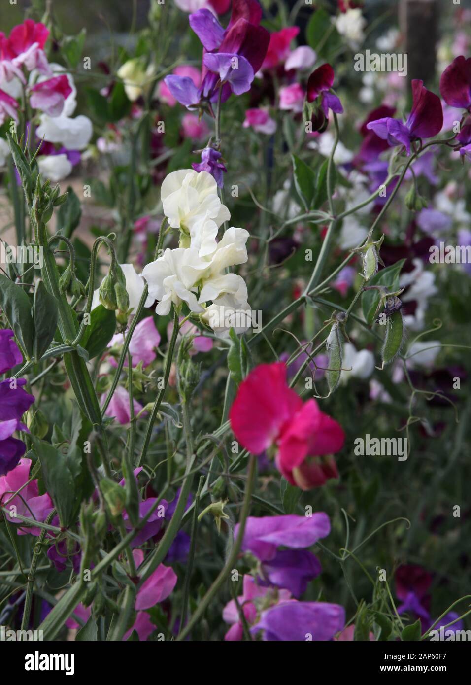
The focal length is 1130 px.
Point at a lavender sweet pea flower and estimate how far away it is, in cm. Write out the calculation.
Position in the image: (301, 621)
Edges: (251, 628), (344, 618)
Size in the image = √((344 − 251)² + (628 − 618)²) = 94 px
Physical size ≈ 4.2 cm
Depth = focal length × physical size ÷ size in the image = 1130 × 4.2 ÷ 94 = 50.5 cm
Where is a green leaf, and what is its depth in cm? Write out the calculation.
Position in the image: (61, 479)
Edges: (48, 442), (74, 523)
Size in the image = √((74 − 48)² + (523 − 442)²) = 85 px
Physical size ≈ 4.0 cm
Depth = focal length × physical size ÷ size in the image = 1130 × 4.0 ÷ 85 = 53.2 cm
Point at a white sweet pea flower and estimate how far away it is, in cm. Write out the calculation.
Position in the image: (191, 199)
Edges: (161, 184), (228, 219)
Size in the image = √((228 − 161)² + (219 − 184)²) = 76 px
Physical size ≈ 3.7 cm
Depth = focal length × physical size ÷ size in the image = 1130 × 3.7 ÷ 76 = 55.0 cm
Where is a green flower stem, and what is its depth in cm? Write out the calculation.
Position in the image: (231, 555)
Edges: (184, 639), (256, 458)
Size in the image = √((256 − 184)² + (639 − 458)²) = 195 px
Physical size ≈ 8.1 cm
Depth = focal length × physical size ÷ size in the image = 1130 × 8.1 ÷ 195 = 46.9 cm
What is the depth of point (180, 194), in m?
0.556
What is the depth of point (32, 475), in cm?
58.7
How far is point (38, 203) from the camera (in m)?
0.548
